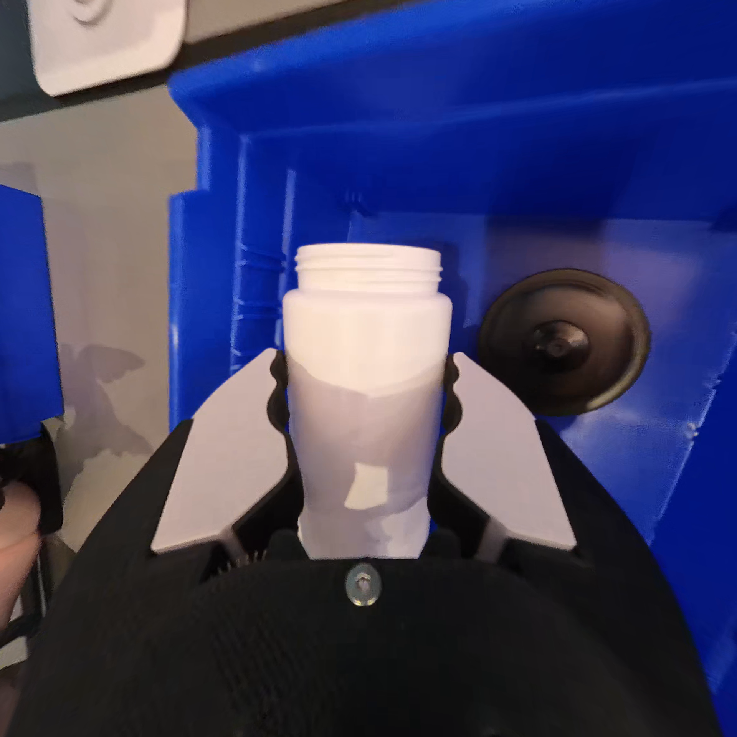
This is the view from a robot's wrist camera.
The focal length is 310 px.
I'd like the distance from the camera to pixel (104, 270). about 31.9 centimeters
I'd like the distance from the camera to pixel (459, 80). about 7.9 centimeters
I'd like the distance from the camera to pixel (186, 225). about 11.2 centimeters
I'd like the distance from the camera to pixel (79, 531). about 45.5 centimeters
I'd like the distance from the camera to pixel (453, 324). about 17.0 centimeters
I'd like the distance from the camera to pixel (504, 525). about 6.3 centimeters
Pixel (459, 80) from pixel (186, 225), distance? about 9.8 centimeters
